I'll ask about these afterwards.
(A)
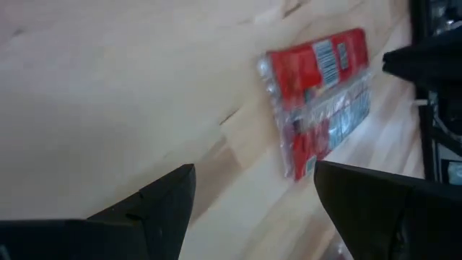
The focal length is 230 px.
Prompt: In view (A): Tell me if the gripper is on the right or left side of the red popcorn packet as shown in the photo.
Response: Left

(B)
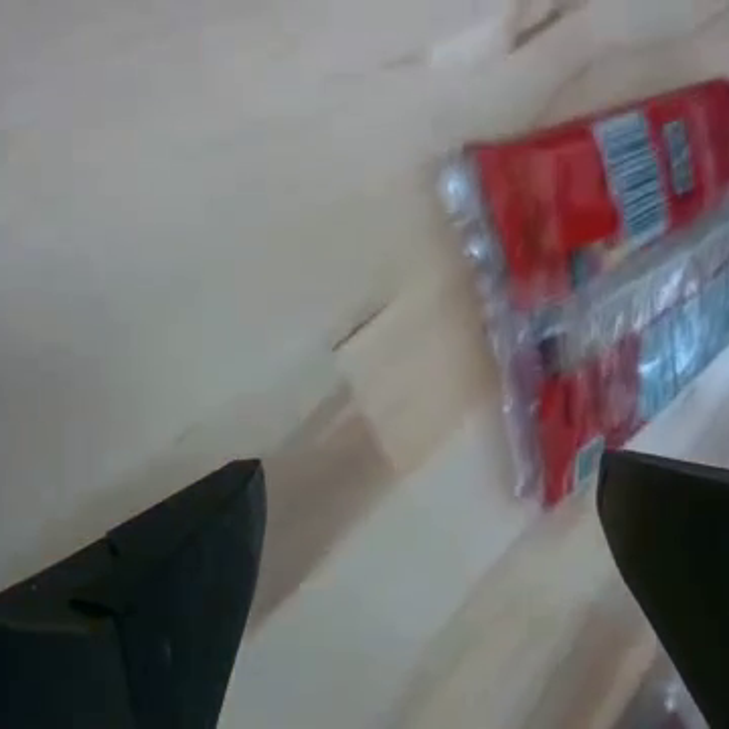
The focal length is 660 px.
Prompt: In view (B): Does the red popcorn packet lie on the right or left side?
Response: Right

